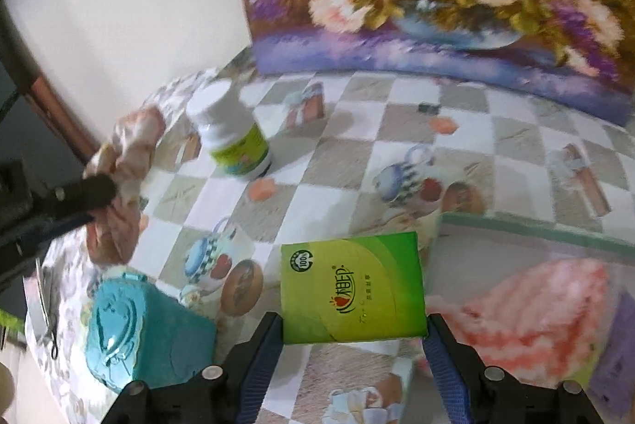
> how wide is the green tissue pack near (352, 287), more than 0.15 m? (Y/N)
N
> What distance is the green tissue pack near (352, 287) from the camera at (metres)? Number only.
0.117
